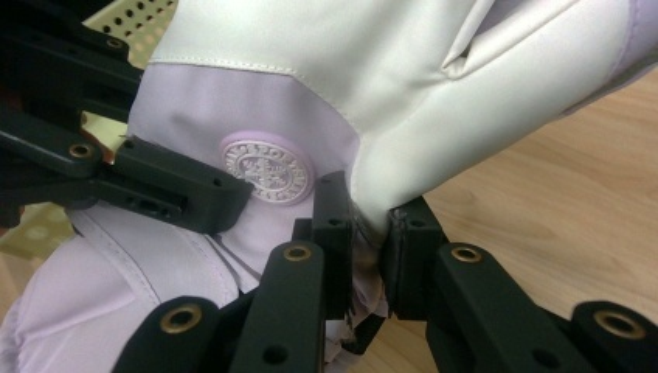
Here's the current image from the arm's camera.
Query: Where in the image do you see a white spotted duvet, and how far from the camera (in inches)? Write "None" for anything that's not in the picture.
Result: None
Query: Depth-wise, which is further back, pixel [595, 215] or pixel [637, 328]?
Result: pixel [595, 215]
